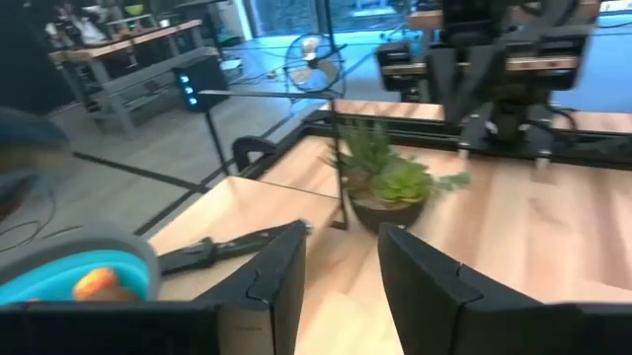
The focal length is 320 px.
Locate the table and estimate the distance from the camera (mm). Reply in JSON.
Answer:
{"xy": [346, 236], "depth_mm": 412}

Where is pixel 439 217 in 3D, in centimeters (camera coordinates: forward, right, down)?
(41.1, 15.7, 4.7)

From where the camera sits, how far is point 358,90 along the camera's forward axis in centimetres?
303.0

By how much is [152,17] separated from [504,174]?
3701 mm

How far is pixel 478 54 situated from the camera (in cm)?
27.9

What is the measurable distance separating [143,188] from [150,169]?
0.295 m

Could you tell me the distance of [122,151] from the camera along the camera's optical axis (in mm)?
2899

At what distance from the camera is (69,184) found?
8.309 ft

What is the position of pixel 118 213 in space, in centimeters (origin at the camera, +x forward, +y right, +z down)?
(209.3, -131.2, 21.7)

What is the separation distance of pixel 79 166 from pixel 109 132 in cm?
71.7

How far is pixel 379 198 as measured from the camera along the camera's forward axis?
369mm

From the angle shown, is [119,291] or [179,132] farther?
[179,132]

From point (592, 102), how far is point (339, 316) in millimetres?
2621

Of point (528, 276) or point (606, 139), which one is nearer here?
point (528, 276)

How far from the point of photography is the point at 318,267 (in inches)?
14.85

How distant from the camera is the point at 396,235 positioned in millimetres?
93

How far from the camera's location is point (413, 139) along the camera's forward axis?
0.563 meters

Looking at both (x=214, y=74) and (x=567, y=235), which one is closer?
(x=567, y=235)
